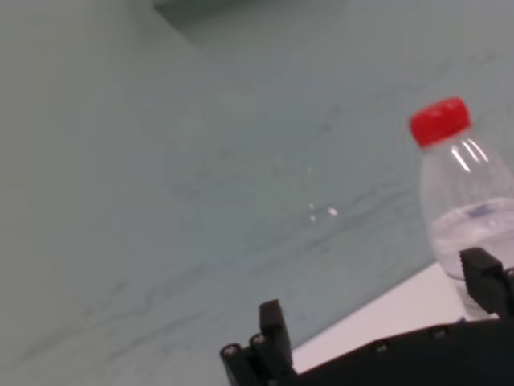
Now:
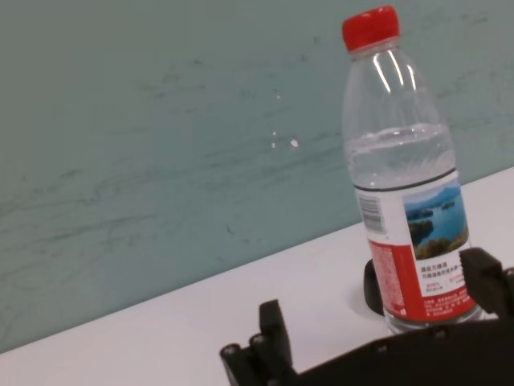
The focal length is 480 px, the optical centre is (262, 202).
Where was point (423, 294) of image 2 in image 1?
out of view
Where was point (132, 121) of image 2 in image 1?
[172, 223]
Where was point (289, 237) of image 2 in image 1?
[344, 307]
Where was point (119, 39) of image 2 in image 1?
[148, 146]
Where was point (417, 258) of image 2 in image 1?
out of view
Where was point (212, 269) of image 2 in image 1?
hidden
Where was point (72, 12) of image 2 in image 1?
[99, 130]
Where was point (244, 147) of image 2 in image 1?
[284, 226]
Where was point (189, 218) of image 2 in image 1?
[242, 309]
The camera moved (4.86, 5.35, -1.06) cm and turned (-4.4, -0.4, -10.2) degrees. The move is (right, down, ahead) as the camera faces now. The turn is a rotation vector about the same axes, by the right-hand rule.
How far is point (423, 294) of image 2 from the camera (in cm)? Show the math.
Same point in image 1: out of view, so can't triangulate
Estimated depth ≈ 29.7 cm
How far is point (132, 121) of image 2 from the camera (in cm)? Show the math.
Same point in image 1: (172, 223)
Lens distortion: small
Corrected for the turn = (172, 223) rotated by (4.4, 0.4, 10.2) degrees = (176, 170)
Disparity in y = 170 - 121 = 49 px
Pixels from centre = 170 - 202 = -32 px
Depth = (focal length · move down - pixels from centre · move ahead) / disparity = (480 · 5.35 - (-32) · (-1.06)) / 49 = (2568 - 33.92) / 49 = 2534.08 / 49 = 51.7 cm
